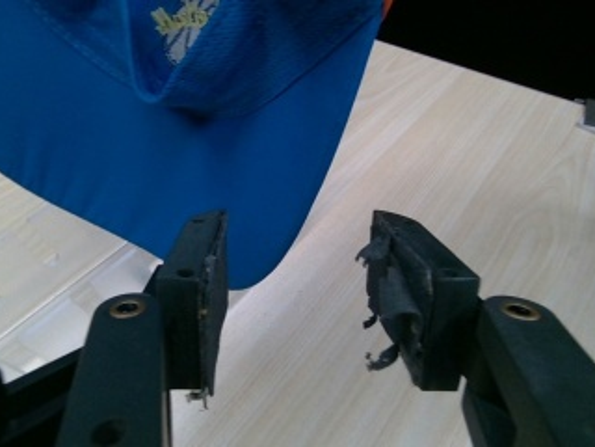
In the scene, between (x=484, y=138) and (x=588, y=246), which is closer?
(x=588, y=246)

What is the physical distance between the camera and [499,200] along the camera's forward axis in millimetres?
332

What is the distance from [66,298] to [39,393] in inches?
8.92

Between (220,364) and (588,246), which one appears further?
(588,246)

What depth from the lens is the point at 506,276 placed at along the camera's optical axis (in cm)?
28.4

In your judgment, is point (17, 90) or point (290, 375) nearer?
point (17, 90)

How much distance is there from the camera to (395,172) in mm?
350

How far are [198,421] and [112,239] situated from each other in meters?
0.139

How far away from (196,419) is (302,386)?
61 millimetres

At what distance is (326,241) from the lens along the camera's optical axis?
0.980 feet

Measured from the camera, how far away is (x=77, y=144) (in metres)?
0.166

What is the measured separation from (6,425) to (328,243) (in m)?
0.251

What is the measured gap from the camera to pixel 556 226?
1.036ft

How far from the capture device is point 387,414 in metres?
0.222

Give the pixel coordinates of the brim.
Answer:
(151, 176)

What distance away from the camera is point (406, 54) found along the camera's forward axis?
1.592 feet

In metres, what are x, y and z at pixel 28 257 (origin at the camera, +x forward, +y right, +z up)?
(0.228, -0.161, -0.021)

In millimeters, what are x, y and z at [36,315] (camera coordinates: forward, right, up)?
(247, -169, -60)
